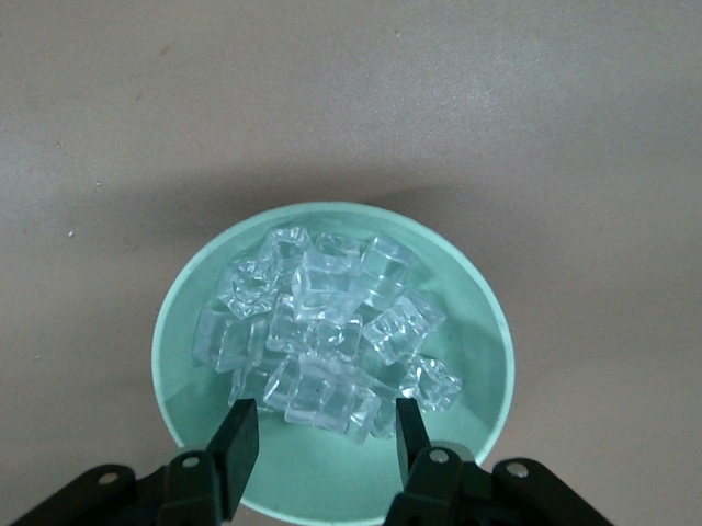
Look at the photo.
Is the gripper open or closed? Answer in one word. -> Open
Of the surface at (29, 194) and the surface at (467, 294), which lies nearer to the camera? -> The surface at (467, 294) is in front.
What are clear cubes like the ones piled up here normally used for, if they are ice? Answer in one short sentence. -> Ice cubes are normally used to chill drinks.
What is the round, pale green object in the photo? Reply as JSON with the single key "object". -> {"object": "bowl"}
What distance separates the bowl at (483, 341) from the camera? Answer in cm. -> I'd say 16.7 centimeters.
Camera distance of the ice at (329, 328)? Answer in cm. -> The depth is 18.2 centimeters.
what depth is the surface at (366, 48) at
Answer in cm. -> Maybe 17.7 centimeters.
